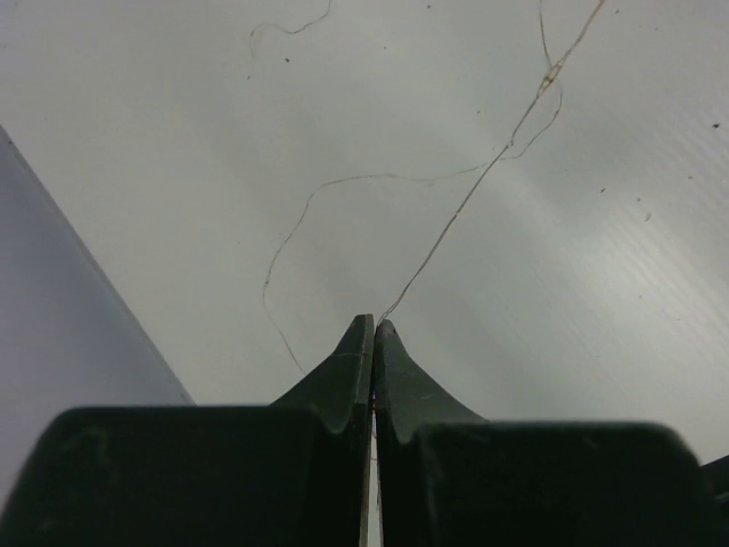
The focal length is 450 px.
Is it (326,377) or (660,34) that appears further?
(660,34)

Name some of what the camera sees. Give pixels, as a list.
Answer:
- thin wire thread (478, 181)

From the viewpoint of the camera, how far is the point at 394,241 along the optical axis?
0.29m

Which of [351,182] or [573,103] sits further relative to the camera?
[351,182]

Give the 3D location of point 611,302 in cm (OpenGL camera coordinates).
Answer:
(13.3, -1.6, -24.5)

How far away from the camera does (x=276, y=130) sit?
313mm

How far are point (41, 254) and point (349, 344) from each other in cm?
49.2

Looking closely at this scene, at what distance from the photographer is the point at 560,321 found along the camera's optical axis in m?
0.26

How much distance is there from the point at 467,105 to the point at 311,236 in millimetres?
135

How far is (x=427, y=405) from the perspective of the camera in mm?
79

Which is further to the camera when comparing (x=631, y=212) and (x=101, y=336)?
(x=101, y=336)

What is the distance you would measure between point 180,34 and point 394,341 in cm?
32.7

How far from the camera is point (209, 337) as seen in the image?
379 millimetres

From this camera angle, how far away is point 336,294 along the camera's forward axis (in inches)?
12.54

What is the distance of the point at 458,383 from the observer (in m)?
0.29

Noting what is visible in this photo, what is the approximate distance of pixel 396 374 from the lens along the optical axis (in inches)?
3.74

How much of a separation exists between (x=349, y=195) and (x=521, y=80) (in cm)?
12.4

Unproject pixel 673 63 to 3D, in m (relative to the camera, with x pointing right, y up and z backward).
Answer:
(0.147, 0.102, -0.213)
